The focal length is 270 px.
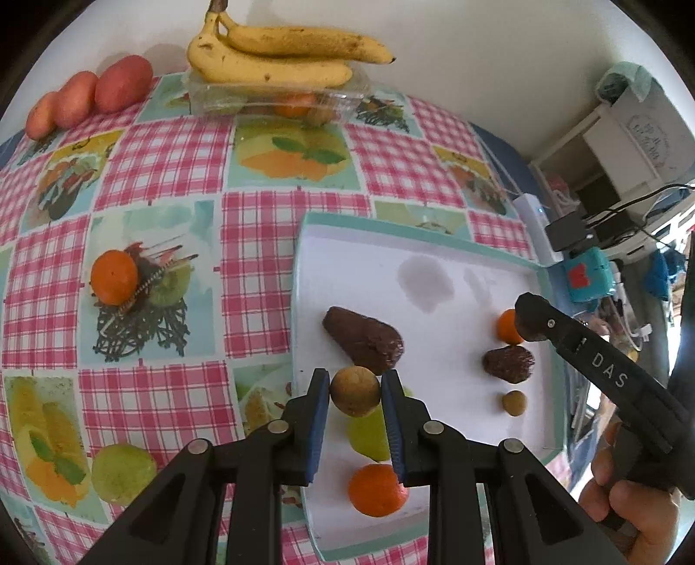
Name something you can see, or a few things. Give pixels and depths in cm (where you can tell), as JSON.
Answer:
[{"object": "clear plastic box", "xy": [269, 98]}, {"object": "small round tan fruit", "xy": [354, 390], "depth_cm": 11.2}, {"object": "white tray", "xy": [435, 244], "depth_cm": 21.4}, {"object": "dark avocado", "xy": [363, 340], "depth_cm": 15.8}, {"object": "green fruit", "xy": [123, 473]}]

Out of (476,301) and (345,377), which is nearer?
(345,377)

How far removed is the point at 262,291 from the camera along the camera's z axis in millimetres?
172

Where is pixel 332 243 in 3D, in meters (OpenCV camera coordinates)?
(-0.014, -0.047, 0.196)

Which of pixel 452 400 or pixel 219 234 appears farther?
pixel 452 400

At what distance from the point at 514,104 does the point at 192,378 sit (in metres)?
0.629

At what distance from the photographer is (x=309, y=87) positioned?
0.583 ft

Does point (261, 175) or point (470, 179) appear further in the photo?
point (470, 179)

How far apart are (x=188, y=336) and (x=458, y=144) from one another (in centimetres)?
41.3

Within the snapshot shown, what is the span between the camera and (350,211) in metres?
0.207

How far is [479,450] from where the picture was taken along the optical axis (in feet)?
0.210

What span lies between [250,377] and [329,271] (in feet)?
0.298

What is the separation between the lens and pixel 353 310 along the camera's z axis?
18.8 cm

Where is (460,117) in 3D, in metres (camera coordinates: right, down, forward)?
(0.196, -0.339, 0.364)

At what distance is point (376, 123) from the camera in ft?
0.894

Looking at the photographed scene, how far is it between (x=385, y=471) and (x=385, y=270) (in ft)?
0.476

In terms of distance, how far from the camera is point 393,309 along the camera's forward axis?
0.658 feet

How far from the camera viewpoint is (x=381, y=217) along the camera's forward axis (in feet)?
0.713
